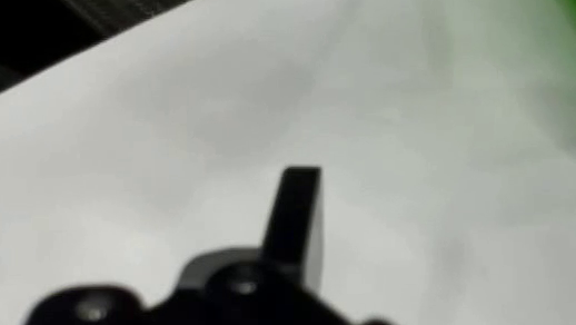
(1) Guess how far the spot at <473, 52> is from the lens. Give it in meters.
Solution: Approximately 0.227 meters
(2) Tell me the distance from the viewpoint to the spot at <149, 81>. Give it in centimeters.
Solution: Approximately 23.1 centimeters
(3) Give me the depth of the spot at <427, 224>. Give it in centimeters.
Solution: Approximately 22.3 centimeters
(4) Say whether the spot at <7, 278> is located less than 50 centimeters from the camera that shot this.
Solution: Yes
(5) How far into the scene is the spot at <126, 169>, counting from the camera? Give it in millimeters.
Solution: Approximately 232 millimeters
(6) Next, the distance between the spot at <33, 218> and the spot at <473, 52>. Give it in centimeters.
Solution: Approximately 12.9 centimeters
